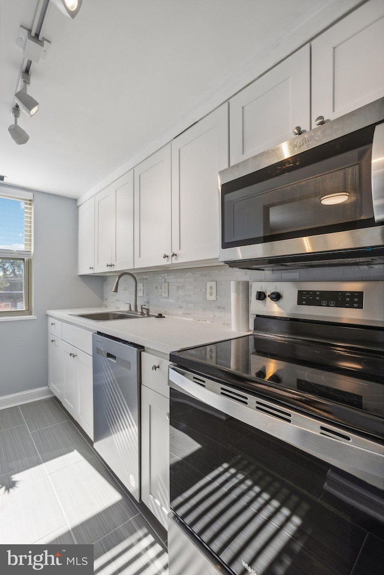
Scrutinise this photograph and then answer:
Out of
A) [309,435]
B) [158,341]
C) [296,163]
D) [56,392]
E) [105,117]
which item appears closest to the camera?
[309,435]

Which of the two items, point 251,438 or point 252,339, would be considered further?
point 252,339

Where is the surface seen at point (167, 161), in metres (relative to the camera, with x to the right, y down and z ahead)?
(-0.17, -0.86, 1.83)

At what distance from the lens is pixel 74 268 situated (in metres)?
3.26

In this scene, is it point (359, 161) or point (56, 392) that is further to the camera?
point (56, 392)

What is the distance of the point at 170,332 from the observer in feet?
5.12

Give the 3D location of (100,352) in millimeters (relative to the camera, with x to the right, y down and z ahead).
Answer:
(-599, 426, 1773)

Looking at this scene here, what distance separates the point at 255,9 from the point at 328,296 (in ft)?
3.91

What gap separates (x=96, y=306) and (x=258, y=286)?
8.23ft

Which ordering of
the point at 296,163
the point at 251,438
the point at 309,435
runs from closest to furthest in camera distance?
the point at 309,435
the point at 251,438
the point at 296,163

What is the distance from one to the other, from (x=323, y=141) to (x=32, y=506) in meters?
2.25

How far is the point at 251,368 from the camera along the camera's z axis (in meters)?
0.89

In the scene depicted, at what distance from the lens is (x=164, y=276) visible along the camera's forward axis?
7.93 feet

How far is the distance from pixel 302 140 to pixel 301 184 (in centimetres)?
16

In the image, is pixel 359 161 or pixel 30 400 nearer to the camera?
pixel 359 161

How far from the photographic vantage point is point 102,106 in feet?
5.30

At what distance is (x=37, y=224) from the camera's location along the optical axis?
9.80 ft

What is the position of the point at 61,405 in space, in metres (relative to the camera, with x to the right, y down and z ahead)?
(-1.34, 1.21, 2.77)

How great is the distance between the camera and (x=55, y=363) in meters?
2.76

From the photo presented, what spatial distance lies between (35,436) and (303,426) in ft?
7.75

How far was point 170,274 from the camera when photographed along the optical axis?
7.68 ft

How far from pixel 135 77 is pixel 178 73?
0.73 ft

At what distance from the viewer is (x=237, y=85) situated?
1.37 meters
